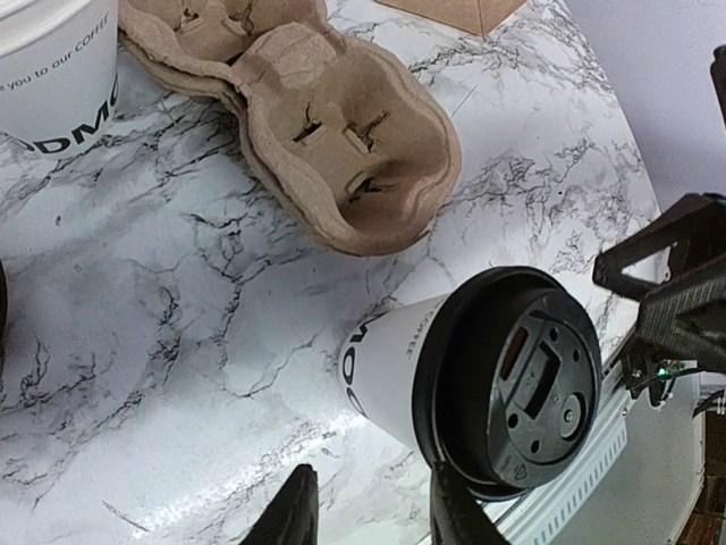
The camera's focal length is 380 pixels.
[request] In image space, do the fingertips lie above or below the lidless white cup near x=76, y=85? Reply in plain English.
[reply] In the frame, the fingertips are below the lidless white cup near x=76, y=85.
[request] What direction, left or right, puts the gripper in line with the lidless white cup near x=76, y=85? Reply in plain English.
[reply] To bring the tool in line with the lidless white cup near x=76, y=85, nudge it left.
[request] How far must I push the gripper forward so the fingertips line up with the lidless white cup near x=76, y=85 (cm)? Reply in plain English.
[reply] Projected onto the approach axis, the distance from the fingertips to the lidless white cup near x=76, y=85 comes to 6.6 cm.
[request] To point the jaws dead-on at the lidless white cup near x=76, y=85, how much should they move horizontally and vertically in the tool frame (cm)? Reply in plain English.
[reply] Aligning the claw with the lidless white cup near x=76, y=85 in the gripper's frame takes 11.7 cm to the left and 11.2 cm up.
